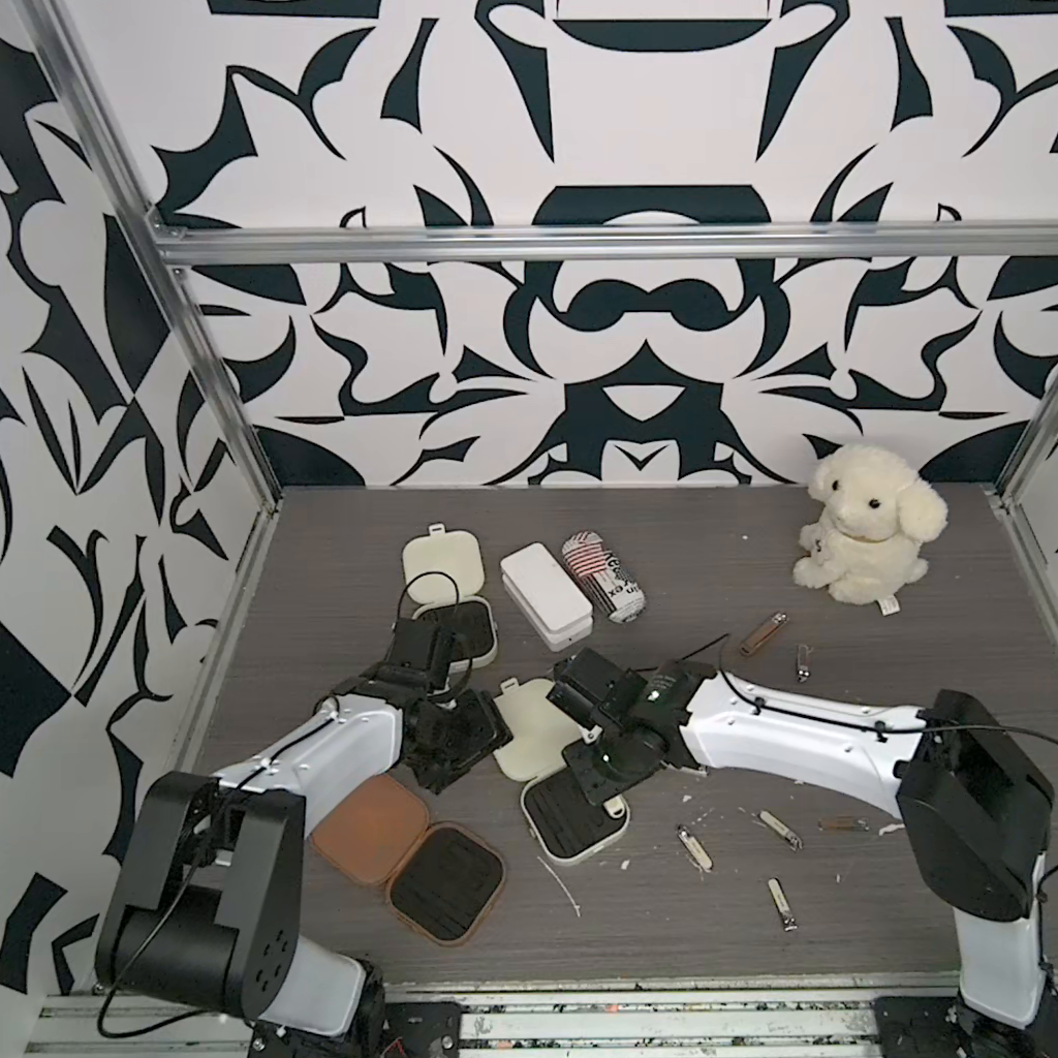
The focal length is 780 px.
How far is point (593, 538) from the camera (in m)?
1.13
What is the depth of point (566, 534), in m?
1.13
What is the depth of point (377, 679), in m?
0.74
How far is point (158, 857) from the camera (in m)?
0.45
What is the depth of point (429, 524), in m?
1.12
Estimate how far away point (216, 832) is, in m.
0.49
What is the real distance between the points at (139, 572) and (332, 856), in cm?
42.2
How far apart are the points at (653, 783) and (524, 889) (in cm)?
19.0
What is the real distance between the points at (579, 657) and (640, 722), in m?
0.09
